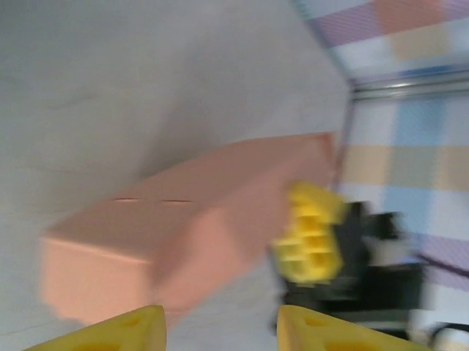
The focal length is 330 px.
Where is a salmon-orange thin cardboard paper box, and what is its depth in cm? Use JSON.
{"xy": [163, 243], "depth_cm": 14.6}
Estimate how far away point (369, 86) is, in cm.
69.9
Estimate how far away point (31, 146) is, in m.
0.23
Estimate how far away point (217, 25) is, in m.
0.36
